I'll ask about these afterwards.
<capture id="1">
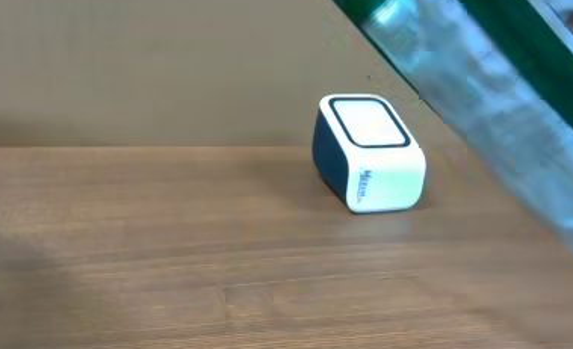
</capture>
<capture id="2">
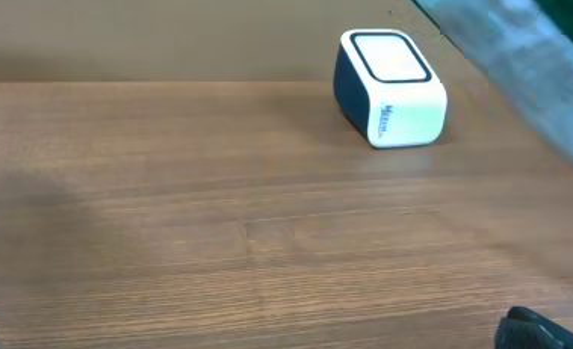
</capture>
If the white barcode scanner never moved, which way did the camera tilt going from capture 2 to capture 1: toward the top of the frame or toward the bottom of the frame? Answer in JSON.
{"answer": "toward the top of the frame"}
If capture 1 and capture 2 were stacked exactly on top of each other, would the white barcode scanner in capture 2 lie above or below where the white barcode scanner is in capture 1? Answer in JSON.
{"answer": "above"}
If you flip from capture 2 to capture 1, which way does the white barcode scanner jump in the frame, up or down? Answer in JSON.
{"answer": "down"}
